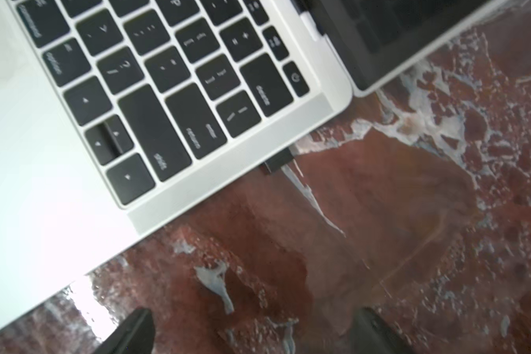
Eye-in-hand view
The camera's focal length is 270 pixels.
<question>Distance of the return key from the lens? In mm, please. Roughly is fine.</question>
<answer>The return key has a depth from the camera of 123 millimetres.</answer>
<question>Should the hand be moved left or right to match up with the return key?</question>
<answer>To reach the return key, the hand has to go left.</answer>
